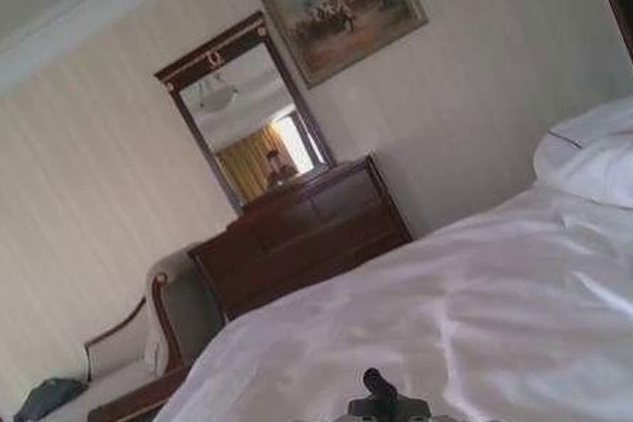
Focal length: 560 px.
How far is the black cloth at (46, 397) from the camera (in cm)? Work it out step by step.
Actual size ~ 44.1 cm
Edges: (15, 417), (75, 380)
Size in the image = sqrt((75 - 15)**2 + (417 - 380)**2) = 70 px
Distance from the camera = focal length * actual size / size in the image = 560 * 44.1 / 70 = 352.8 cm
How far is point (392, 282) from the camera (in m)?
1.228
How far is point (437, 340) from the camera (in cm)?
80.4
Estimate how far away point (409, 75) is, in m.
3.299
